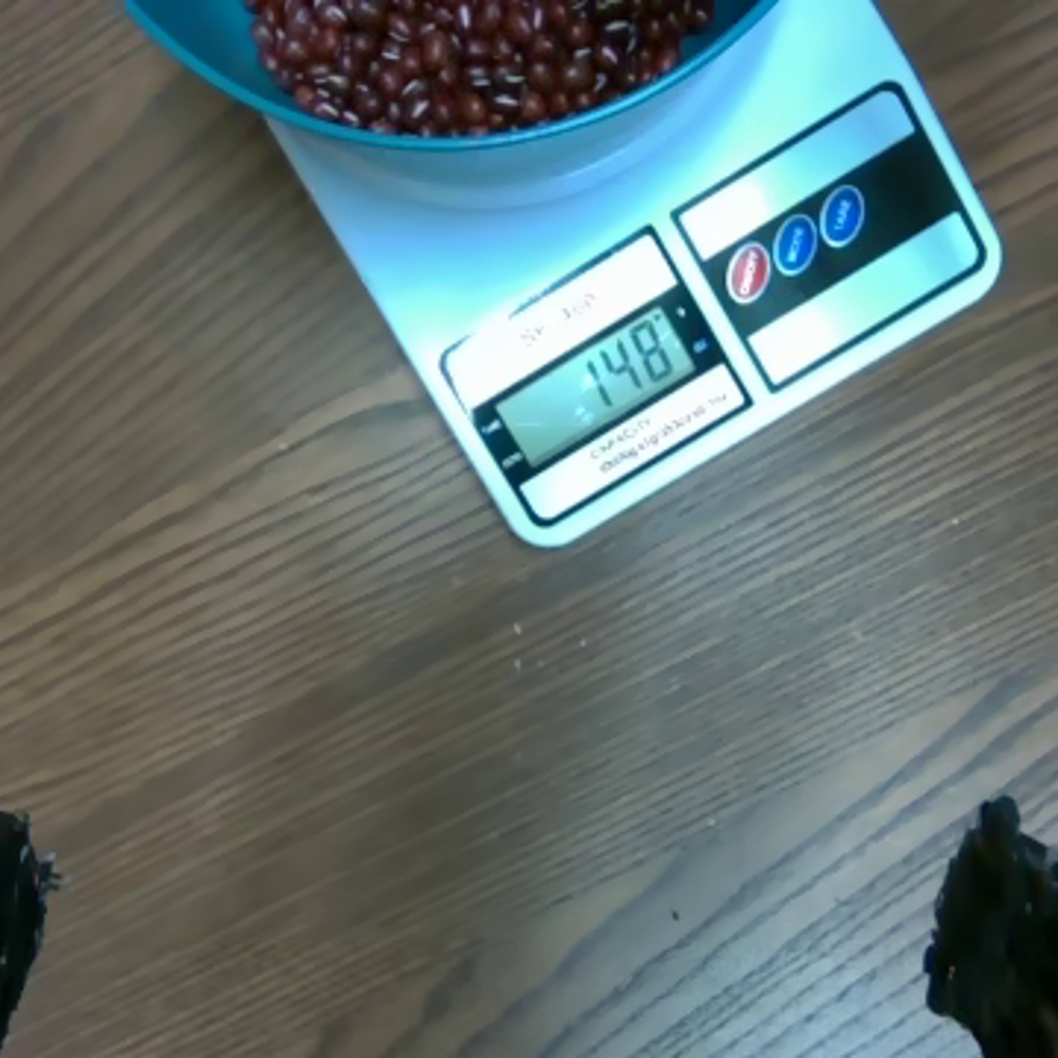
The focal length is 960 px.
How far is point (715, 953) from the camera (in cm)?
28.1
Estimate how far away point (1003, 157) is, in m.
0.267
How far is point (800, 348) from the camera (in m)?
0.258
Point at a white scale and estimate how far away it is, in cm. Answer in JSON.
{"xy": [624, 318], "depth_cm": 25.6}
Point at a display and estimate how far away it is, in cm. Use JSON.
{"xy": [609, 380], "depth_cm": 25.9}
